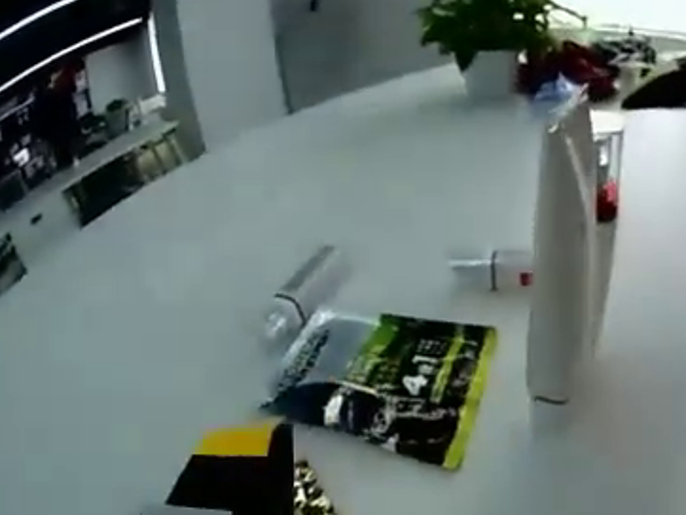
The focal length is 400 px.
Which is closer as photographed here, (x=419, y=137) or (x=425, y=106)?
(x=419, y=137)

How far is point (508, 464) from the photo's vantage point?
19.4 cm

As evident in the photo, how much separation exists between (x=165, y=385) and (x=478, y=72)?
2.897 ft

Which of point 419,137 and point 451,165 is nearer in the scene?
point 451,165

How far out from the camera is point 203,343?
1.214 ft

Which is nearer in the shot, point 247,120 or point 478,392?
point 478,392

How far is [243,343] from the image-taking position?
1.164 feet

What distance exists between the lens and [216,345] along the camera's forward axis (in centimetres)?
36.2

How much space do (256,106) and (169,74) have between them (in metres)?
0.732

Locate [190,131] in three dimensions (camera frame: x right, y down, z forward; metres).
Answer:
(-1.144, -0.845, 2.624)

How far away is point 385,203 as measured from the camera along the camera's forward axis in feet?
1.659

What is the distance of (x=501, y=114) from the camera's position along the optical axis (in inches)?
29.57

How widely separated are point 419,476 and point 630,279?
0.792 ft

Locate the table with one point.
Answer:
(143, 356)

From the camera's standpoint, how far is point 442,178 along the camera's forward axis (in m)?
0.533

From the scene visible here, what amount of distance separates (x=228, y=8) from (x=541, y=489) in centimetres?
290.2

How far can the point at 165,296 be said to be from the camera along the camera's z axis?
0.466 m

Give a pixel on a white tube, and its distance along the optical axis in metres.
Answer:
(561,262), 0.136 metres

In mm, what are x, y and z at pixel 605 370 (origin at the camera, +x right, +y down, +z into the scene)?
(170, 79, 219)
